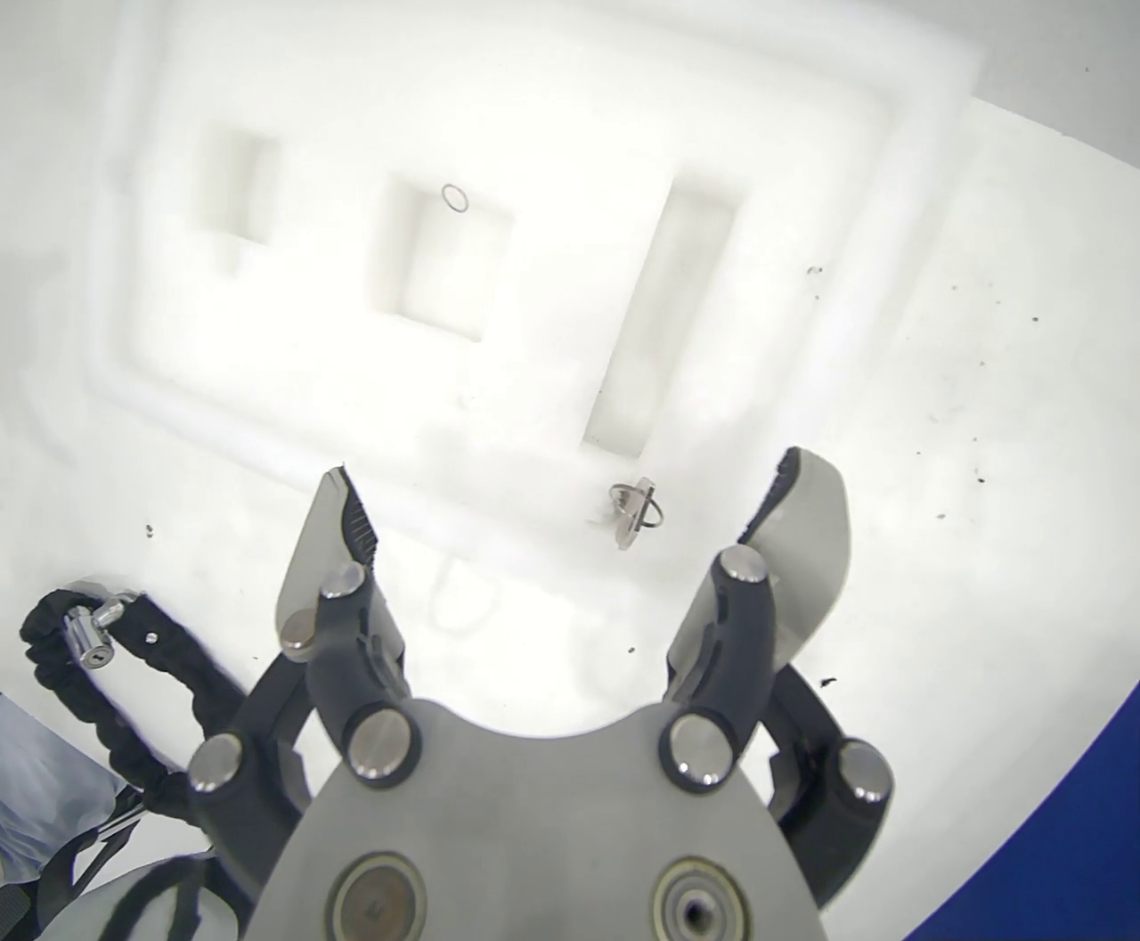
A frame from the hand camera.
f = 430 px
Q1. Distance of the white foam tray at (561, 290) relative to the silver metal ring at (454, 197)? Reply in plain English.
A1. Between the silver metal ring at (454, 197) and the white foam tray at (561, 290), the distance is 2.0 inches.

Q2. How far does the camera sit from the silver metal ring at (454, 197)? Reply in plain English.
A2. The silver metal ring at (454, 197) has a depth from the camera of 5.8 inches.

